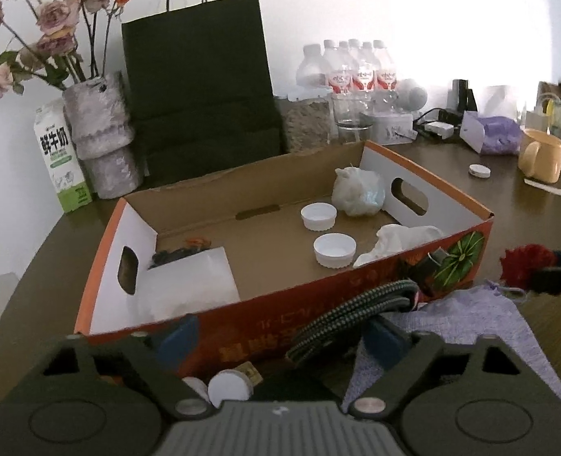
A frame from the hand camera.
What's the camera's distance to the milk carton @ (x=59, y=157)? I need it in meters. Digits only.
0.482

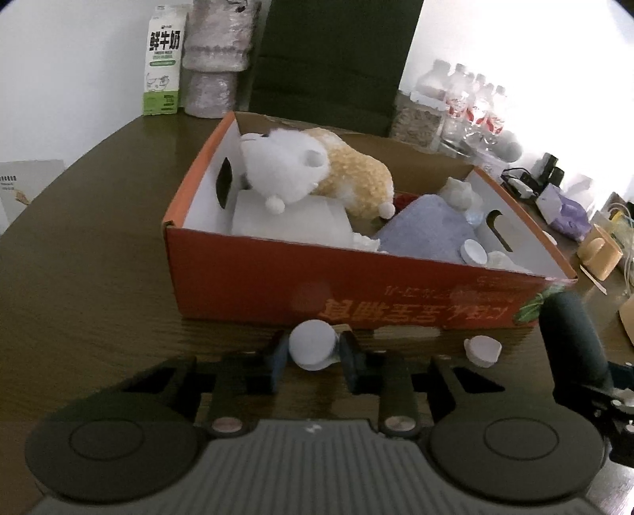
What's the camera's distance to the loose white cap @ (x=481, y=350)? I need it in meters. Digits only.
0.190

